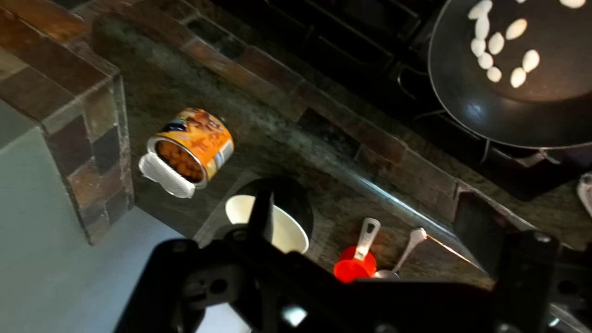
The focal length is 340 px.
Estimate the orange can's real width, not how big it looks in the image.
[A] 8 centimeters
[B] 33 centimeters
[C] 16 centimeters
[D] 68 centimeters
[A] 8 centimeters
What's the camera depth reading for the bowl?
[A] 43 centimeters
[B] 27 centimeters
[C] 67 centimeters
[A] 43 centimeters
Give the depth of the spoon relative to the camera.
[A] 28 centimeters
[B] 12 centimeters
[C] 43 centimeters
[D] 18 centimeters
[C] 43 centimeters
